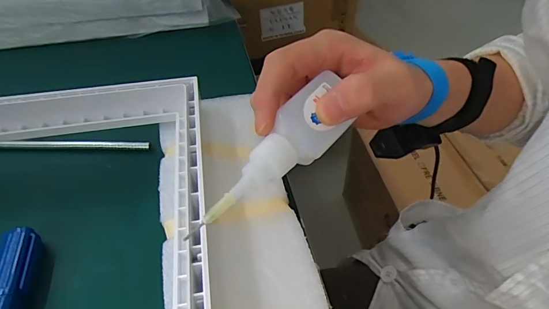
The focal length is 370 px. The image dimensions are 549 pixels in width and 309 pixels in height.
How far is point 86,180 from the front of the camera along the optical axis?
1.029 ft

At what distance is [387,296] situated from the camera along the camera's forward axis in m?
0.407

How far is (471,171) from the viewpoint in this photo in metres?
0.865

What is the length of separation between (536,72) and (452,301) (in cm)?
21.5

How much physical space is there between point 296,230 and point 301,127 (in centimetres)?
6.4

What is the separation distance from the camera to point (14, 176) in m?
0.314

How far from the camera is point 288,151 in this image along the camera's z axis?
0.639ft

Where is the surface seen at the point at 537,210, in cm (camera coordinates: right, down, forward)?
(15.8, 3.3, 22.0)

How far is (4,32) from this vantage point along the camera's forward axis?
445 mm

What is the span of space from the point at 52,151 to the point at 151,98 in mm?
118

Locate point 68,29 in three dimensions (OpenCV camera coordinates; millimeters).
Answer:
(-258, -157, 462)

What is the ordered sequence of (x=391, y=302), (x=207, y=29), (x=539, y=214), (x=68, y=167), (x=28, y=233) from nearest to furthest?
(x=539, y=214) < (x=28, y=233) < (x=68, y=167) < (x=391, y=302) < (x=207, y=29)

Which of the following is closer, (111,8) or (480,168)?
(111,8)

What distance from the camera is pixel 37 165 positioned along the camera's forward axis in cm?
32.3

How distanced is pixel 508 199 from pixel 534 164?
0.029 meters

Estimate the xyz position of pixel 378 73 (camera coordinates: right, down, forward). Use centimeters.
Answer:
(5.7, -4.5, 20.4)

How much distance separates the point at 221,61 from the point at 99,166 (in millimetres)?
266

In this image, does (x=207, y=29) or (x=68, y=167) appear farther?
(x=207, y=29)

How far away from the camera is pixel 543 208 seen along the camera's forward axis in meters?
0.217

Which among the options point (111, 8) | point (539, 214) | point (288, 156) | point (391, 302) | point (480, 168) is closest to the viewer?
point (288, 156)

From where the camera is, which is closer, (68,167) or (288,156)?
(288,156)

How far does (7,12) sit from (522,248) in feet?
1.838

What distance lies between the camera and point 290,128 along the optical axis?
0.198m
